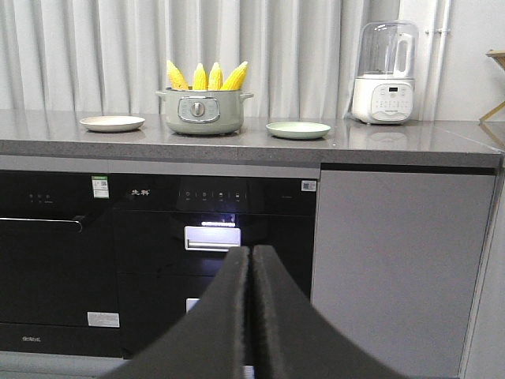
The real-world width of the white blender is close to 0.21 m.
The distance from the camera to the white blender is 1.40 m.
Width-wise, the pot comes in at 0.12 m.
